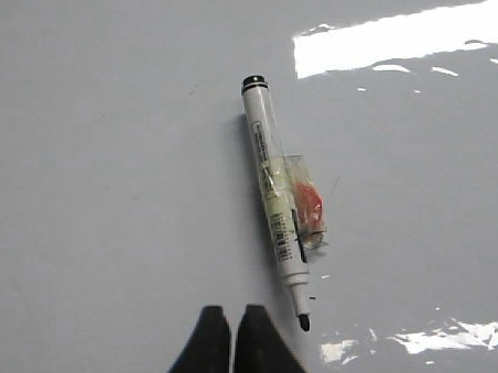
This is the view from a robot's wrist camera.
**Question:** How far in front of the tool tip does the marker sit along the gripper's axis, ignoring sideways offset? Roughly is fine.
**Answer:** 0.16 m

**Question:** In this picture, the marker is left of the gripper or right?
**Answer:** right

